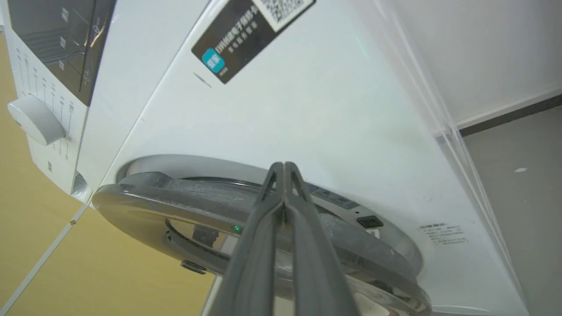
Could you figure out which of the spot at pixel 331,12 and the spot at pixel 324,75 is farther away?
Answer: The spot at pixel 324,75 is the farther one.
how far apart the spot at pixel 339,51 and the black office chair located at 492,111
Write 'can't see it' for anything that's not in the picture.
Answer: can't see it
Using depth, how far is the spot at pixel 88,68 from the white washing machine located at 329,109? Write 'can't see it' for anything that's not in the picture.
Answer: approx 0.173 m
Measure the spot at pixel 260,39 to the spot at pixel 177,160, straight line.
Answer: Just about 0.144 m.
